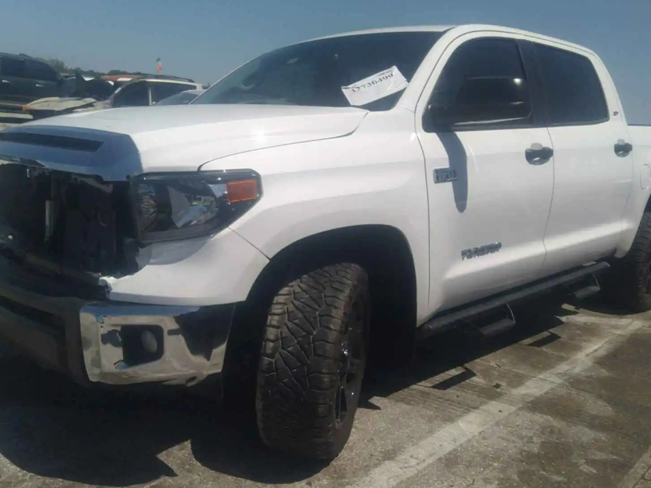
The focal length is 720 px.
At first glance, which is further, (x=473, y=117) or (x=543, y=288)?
(x=543, y=288)

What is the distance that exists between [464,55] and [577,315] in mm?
2855

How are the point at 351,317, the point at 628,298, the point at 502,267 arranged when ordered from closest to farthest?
1. the point at 351,317
2. the point at 502,267
3. the point at 628,298

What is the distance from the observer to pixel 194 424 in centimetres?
339

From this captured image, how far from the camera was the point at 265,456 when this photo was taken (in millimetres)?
3137

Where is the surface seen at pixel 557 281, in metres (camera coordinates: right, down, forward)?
(1.46, 0.24, 4.55)

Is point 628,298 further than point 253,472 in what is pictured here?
Yes

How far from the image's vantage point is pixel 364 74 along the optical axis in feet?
12.4

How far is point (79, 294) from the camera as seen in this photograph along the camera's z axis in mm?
2672

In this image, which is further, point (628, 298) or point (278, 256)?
point (628, 298)

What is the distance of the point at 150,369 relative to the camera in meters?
2.51

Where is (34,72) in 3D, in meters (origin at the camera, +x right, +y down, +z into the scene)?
(-8.12, -4.77, 20.14)

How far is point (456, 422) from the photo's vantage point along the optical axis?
3.63 meters

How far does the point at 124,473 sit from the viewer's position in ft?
9.57

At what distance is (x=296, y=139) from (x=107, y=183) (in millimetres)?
755

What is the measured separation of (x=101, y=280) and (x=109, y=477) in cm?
87

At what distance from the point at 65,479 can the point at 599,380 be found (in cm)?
311

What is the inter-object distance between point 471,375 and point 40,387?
2409mm

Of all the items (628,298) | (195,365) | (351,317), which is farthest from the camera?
(628,298)

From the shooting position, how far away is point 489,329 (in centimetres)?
379

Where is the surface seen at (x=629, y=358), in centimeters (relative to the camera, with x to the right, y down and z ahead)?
(205, 77, 486)

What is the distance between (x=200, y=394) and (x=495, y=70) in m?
2.54

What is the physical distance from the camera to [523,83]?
354 cm
